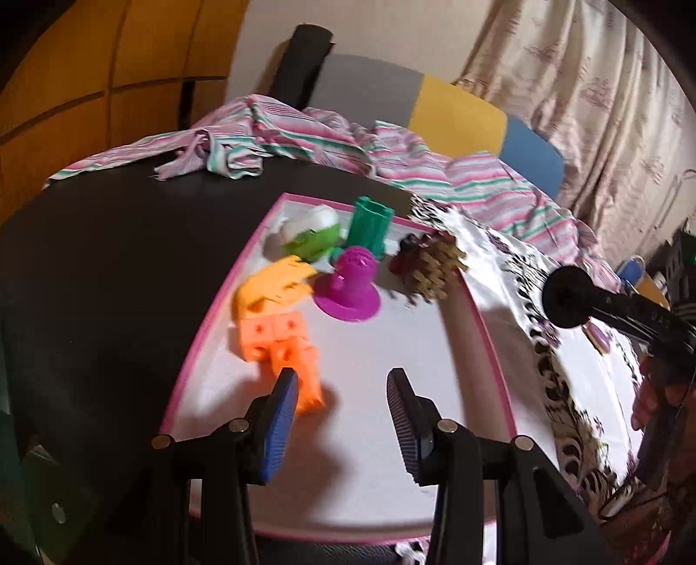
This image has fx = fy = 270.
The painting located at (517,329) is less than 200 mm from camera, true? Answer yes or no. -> Not in the image.
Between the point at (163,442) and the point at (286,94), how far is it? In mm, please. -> 1174
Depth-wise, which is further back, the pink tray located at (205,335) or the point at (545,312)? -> point at (545,312)
